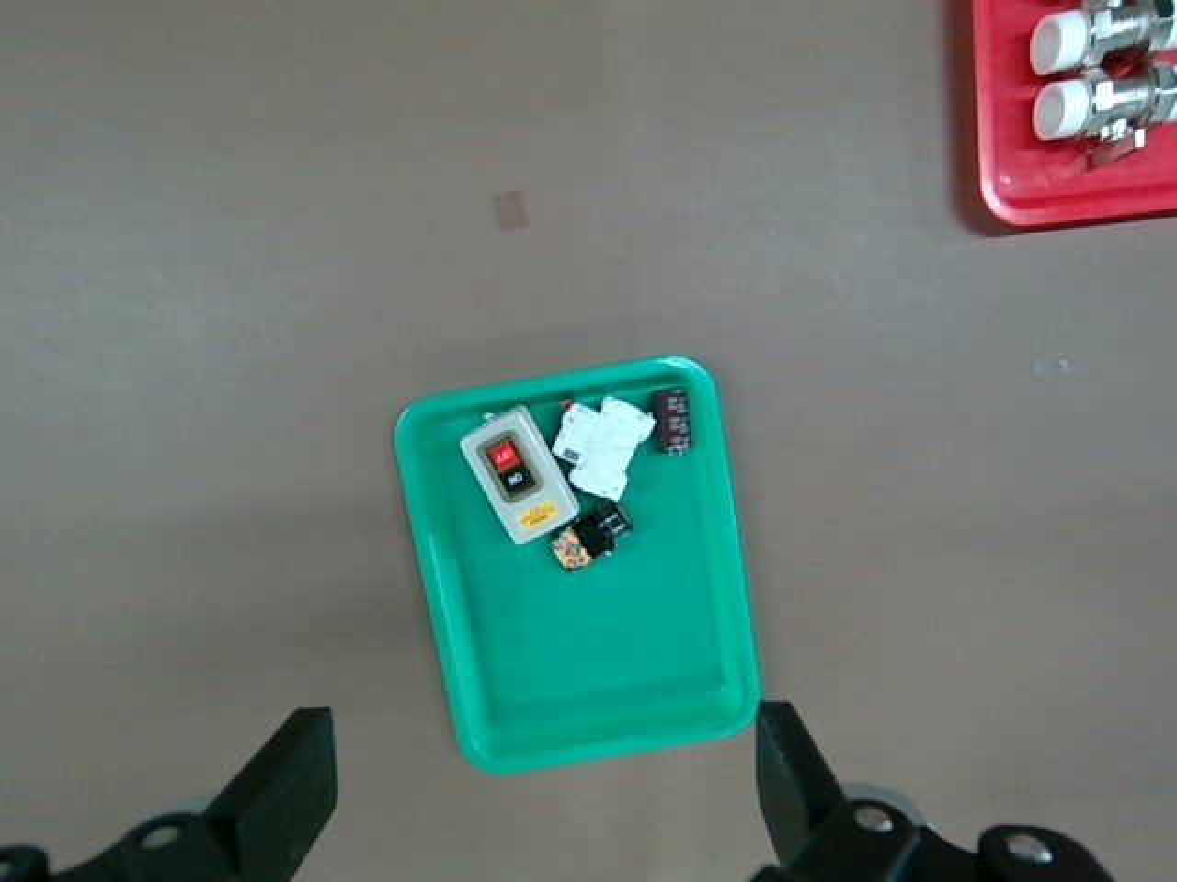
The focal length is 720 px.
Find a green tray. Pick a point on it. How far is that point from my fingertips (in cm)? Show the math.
Where the fingertips would meet: at (549, 718), depth ≈ 16.4 cm
Green tray: at (628, 653), depth ≈ 62.9 cm
Forward = object depth - fingertip depth = 62.9 - 16.4 = 46.5 cm
Right of the fingertips ≈ 4.0 cm
Down from the fingertips ≈ 11.8 cm
Straight-line distance = √(forward² + right² + down²) = √(46.5² + 4.0² + 11.8²) = 48.1 cm
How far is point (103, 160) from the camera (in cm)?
56.4
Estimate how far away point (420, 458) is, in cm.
58.4
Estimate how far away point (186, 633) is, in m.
0.62
